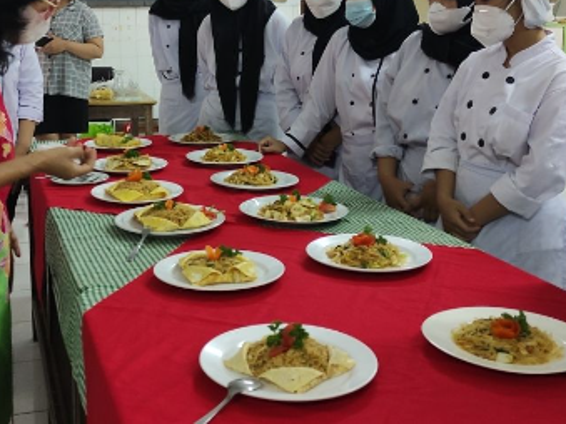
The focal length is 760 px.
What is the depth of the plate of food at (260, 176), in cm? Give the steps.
Edges: (210, 177), (298, 177)
Real size ≈ 28.5 cm
Apparent size = 298 - 210 = 88 px
Depth = focal length × real size / apparent size = 760 × 28.5 / 88 = 246.1 cm
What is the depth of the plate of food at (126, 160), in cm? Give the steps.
Edges: (94, 167), (167, 162)
Real size ≈ 26.2 cm
Apparent size = √((167 - 94)² + (167 - 162)²) = 73 px
Depth = focal length × real size / apparent size = 760 × 26.2 / 73 = 272.8 cm
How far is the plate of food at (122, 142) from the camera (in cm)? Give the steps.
Edges: (86, 141), (151, 141)
Real size ≈ 27.2 cm
Apparent size = 151 - 86 = 65 px
Depth = focal length × real size / apparent size = 760 × 27.2 / 65 = 318.0 cm
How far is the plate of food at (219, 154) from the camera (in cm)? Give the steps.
Edges: (185, 155), (263, 155)
Real size ≈ 28.7 cm
Apparent size = 263 - 185 = 78 px
Depth = focal length × real size / apparent size = 760 × 28.7 / 78 = 279.6 cm
